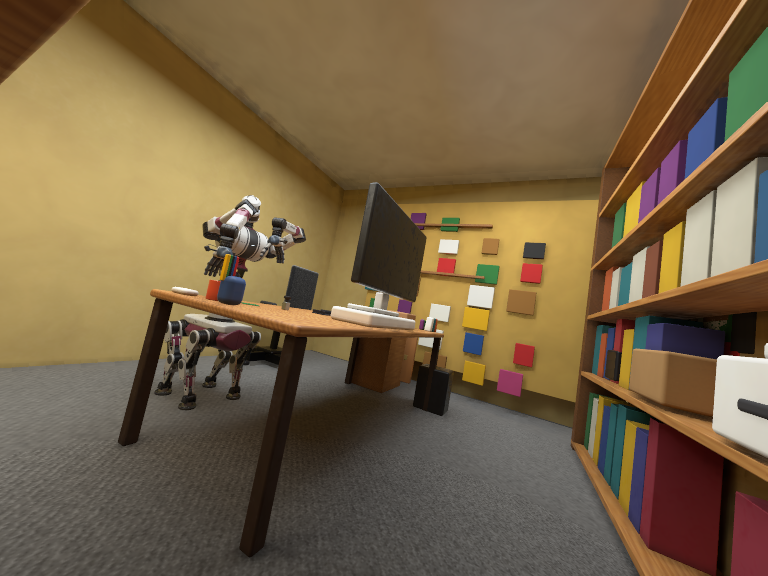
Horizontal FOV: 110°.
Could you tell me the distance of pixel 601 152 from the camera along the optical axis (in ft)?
9.102

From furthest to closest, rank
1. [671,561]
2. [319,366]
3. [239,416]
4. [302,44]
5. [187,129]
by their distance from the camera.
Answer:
[319,366], [187,129], [302,44], [239,416], [671,561]

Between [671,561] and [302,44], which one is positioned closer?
[671,561]

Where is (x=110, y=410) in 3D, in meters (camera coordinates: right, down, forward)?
(-1.564, 0.701, 1.548)

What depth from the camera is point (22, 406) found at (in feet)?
4.687

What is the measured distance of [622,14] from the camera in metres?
1.627

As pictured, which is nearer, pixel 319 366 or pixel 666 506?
pixel 666 506

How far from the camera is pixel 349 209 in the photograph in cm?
470.6

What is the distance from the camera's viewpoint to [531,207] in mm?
3196

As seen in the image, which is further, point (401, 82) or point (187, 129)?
point (187, 129)

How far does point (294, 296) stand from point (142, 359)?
1.815 meters

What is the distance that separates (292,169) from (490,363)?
3.597 meters

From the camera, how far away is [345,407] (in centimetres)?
226.2

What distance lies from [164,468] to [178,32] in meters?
3.264

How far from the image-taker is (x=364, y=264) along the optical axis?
1433 millimetres

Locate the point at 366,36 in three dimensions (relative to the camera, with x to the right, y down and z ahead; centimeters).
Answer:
(-13.2, -189.7, 204.2)

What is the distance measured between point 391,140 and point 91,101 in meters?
2.592

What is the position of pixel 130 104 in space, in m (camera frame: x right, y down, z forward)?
(-2.080, -1.506, 2.221)

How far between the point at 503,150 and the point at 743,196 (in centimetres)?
248.0

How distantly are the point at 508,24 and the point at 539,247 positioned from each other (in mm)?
2029

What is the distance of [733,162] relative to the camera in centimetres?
92.2

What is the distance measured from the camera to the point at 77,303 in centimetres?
209.3

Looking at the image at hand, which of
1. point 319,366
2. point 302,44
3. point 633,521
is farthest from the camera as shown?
point 319,366
